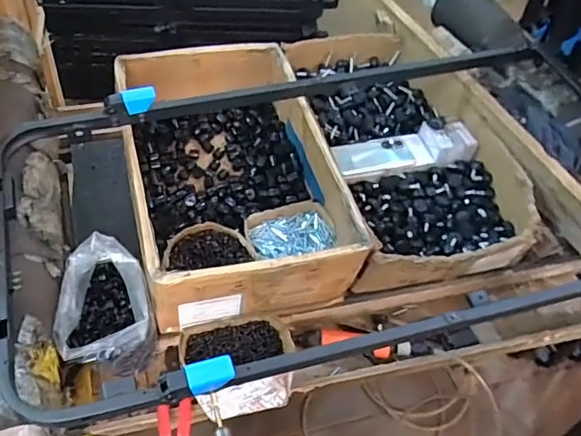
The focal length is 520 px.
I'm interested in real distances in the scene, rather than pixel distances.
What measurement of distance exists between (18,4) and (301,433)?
51.95 inches

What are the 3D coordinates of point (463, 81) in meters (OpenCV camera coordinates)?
(0.347, -0.281, 1.136)

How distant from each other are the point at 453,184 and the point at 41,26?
112.9 cm

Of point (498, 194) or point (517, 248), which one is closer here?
point (517, 248)

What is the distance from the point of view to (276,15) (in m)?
1.752

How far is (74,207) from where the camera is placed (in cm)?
103.7

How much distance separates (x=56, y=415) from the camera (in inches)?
22.60

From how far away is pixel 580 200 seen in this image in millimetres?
965

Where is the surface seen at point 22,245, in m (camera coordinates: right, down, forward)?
(-0.390, 0.041, 0.707)

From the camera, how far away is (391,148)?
3.737 ft

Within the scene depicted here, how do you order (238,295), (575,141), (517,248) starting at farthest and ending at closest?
(575,141)
(517,248)
(238,295)

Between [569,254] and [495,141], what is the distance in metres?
0.272

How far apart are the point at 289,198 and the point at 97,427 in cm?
53.1

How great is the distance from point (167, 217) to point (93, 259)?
206 millimetres

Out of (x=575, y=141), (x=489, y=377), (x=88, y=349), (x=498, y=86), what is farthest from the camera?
(x=489, y=377)

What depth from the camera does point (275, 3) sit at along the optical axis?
1726mm

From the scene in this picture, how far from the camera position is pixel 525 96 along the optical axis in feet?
3.691

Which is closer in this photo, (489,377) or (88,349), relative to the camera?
(88,349)

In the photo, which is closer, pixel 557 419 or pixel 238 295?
pixel 238 295

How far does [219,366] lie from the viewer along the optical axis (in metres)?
0.593

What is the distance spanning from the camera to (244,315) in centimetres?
86.8

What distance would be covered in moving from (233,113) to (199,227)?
0.360 m

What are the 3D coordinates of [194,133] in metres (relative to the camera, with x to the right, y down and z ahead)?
(-0.213, -0.184, 1.112)
